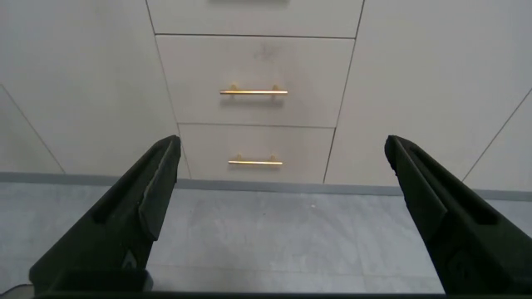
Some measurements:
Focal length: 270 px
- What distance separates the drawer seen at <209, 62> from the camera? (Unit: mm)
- 581 mm
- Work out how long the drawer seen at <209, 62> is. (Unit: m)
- 0.396 m
